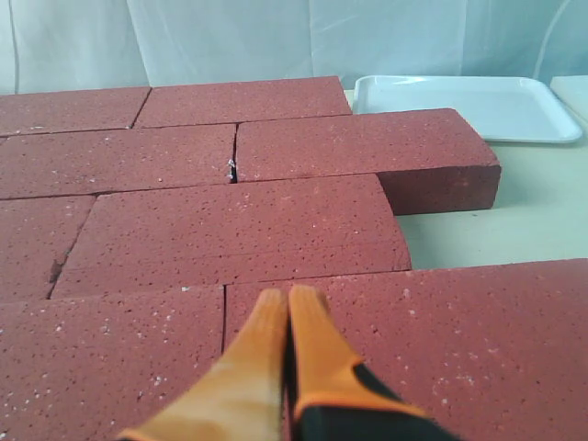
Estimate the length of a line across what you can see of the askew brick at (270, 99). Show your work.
Physical size ~ 23.1 cm
Edges: (143, 107), (343, 96)
Size in the image = sqrt((343 - 143)**2 + (107 - 96)**2) = 200 px
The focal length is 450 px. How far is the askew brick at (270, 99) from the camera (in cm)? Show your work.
Depth = focal length * physical size / size in the image = 450 * 23.1 / 200 = 52.0 cm
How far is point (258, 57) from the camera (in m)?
0.666
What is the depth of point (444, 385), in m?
0.231
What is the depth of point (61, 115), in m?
0.515
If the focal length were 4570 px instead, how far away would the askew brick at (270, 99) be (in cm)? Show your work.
Depth = focal length * physical size / size in the image = 4570 * 23.1 / 200 = 527.8 cm
